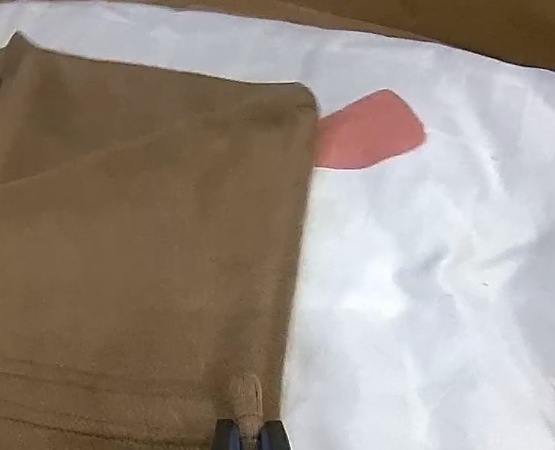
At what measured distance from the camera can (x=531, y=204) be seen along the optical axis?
0.23 metres

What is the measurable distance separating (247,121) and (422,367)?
5.63 inches

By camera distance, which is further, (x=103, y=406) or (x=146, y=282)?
(x=146, y=282)

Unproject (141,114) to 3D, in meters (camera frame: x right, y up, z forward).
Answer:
(-0.069, 0.058, 0.280)

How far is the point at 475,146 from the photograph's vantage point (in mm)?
263

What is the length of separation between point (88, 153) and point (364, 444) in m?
0.18

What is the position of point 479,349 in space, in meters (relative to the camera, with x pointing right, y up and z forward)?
(0.073, -0.043, 0.189)

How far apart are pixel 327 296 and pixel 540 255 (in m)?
0.09

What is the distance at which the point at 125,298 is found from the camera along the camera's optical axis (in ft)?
0.68

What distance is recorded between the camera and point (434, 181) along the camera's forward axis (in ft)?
0.82

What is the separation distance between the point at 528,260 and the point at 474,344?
1.93 inches

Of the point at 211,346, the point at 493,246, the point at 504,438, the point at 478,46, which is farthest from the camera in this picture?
the point at 478,46

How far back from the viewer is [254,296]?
0.682 ft

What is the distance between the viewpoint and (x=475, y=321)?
0.647 feet

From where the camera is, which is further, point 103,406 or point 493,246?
point 493,246

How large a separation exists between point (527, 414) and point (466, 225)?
0.288ft

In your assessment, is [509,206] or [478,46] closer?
[509,206]

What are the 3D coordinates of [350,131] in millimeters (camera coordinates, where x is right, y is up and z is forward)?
(36, 47, 278)

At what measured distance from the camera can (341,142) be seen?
27.3cm

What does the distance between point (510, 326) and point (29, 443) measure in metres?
0.17

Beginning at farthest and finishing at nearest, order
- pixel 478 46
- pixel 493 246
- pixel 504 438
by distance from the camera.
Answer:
pixel 478 46 → pixel 493 246 → pixel 504 438

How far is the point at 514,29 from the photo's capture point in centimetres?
32.5

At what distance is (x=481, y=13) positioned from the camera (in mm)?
335
